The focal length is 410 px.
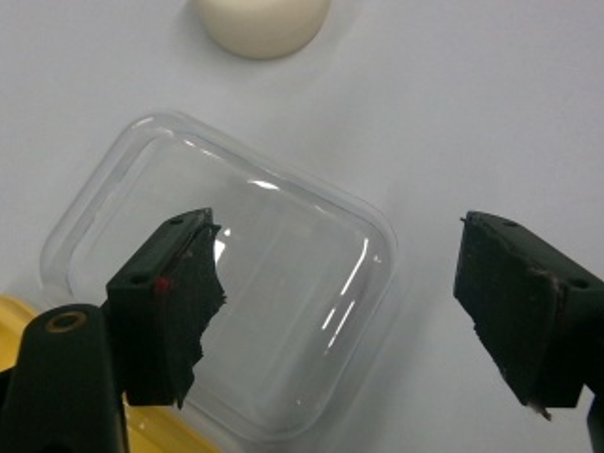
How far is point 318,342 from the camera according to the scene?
166mm

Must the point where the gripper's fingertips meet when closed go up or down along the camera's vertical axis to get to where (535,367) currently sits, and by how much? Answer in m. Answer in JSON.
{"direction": "down", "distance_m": 0.018}

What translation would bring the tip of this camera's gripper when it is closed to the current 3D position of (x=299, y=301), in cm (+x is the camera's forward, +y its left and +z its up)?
(5.7, 1.0, -2.3)

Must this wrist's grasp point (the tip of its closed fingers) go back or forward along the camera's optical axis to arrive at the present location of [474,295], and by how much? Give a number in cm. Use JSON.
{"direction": "back", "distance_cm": 1.9}

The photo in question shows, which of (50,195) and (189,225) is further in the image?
(50,195)

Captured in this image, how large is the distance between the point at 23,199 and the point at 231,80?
0.388ft

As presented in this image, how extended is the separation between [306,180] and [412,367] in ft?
0.29

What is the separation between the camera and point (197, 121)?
19.9 cm

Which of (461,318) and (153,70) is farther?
(153,70)

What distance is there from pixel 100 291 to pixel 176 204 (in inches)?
2.02

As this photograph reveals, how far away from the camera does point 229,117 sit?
0.648ft

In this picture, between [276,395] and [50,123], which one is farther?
[50,123]

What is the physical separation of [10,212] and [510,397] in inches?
9.35

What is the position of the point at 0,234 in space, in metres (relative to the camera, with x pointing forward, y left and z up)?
(0.197, 0.146, -0.004)

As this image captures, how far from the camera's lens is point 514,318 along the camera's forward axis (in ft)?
0.26

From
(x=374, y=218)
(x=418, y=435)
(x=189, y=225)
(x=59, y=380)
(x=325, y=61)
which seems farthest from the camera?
(x=325, y=61)

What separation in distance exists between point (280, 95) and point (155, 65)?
70mm

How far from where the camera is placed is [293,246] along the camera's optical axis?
17.7 cm

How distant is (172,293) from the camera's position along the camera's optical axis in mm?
76

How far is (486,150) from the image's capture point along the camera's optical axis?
178 millimetres

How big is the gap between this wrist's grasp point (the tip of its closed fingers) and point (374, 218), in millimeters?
67

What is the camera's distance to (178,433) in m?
0.13

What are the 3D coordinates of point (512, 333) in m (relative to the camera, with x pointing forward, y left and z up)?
(0.080, -0.041, -0.021)

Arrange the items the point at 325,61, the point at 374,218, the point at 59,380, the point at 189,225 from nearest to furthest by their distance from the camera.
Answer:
the point at 59,380, the point at 189,225, the point at 374,218, the point at 325,61

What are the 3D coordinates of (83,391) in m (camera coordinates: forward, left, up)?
(0.054, 0.029, -0.022)

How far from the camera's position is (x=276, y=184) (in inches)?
7.30

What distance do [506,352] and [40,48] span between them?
26.5 centimetres
